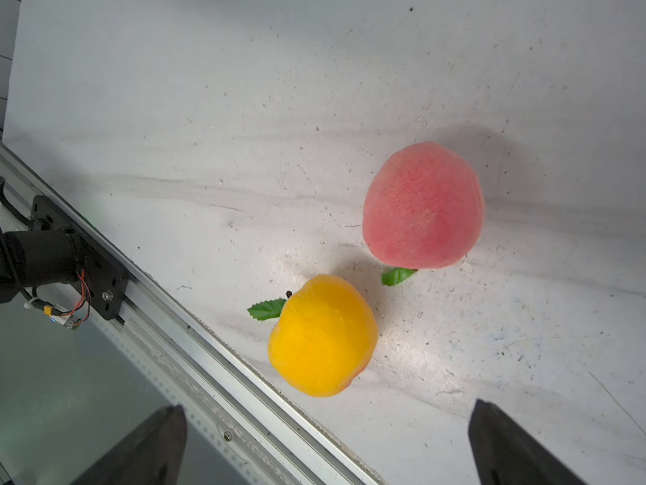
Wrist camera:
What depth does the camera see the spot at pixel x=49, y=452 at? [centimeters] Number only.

47.1

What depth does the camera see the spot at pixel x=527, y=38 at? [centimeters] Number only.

19.2

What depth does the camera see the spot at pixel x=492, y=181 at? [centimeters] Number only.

20.4

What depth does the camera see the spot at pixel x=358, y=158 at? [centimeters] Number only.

24.1

